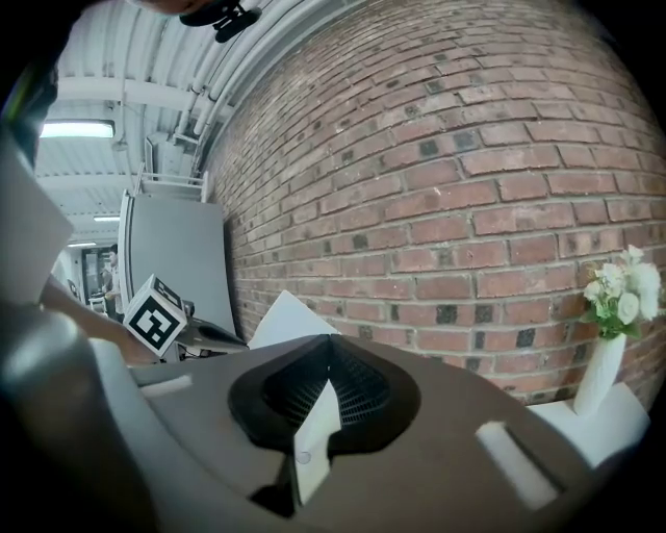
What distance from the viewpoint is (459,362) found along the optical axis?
0.252 m

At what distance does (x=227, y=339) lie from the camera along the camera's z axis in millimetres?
227

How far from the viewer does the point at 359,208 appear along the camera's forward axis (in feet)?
1.215

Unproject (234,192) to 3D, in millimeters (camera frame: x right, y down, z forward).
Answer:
(-605, -427, 821)

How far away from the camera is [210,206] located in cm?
71.5

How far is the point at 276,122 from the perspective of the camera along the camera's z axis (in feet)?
1.831

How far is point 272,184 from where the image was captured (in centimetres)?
57.8

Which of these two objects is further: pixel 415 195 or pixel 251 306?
pixel 251 306

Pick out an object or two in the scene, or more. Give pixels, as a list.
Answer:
- sheet [282,318]

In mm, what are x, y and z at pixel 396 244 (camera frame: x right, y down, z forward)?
(137, -39, 327)

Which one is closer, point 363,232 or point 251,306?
point 363,232

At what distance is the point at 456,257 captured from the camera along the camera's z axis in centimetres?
25.9

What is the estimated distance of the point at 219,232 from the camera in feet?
2.484

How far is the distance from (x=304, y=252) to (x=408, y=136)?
422 millimetres

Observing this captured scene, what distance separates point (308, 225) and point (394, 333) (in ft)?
1.258

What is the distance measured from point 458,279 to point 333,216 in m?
0.333

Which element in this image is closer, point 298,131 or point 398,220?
point 398,220

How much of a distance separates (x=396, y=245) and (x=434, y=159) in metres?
0.202
